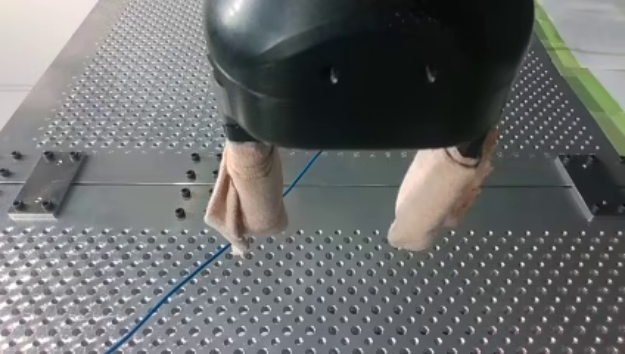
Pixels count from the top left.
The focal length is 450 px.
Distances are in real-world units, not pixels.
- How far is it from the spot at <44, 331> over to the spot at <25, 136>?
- 30.0 centimeters
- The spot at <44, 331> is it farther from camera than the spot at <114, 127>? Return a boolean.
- false
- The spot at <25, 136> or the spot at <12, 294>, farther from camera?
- the spot at <25, 136>
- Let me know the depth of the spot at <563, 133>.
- 61.2 centimeters
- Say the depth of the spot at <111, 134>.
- 58.5 centimeters
